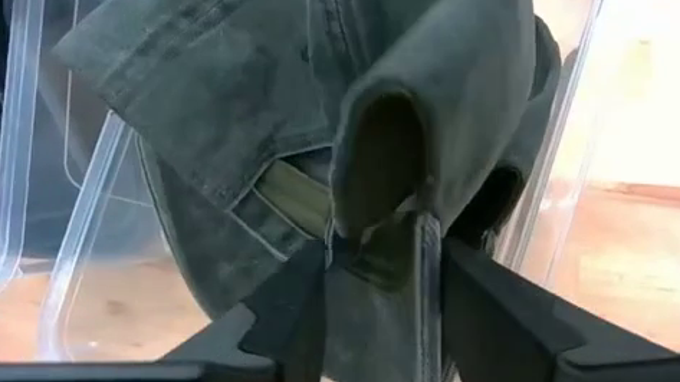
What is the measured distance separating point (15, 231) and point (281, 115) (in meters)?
0.171

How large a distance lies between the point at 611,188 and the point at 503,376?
233 millimetres

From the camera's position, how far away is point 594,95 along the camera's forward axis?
0.273 meters

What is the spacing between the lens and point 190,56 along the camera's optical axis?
0.126 meters

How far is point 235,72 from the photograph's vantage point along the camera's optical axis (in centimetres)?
12.7

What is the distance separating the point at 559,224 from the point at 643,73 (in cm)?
10.0

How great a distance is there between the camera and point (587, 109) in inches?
10.76

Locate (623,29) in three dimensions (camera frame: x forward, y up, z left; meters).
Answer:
(0.272, 0.096, -0.168)

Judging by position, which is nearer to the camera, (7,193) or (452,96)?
(452,96)

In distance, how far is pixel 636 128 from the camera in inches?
10.38

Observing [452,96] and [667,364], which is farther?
[452,96]

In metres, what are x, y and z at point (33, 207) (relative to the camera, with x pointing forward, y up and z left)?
(0.234, -0.008, 0.153)

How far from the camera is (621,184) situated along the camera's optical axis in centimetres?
26.3

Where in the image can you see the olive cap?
(318, 99)

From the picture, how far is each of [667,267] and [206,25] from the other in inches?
10.28

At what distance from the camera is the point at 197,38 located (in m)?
0.126

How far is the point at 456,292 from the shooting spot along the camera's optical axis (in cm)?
9.1

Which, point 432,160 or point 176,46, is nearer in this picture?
point 432,160
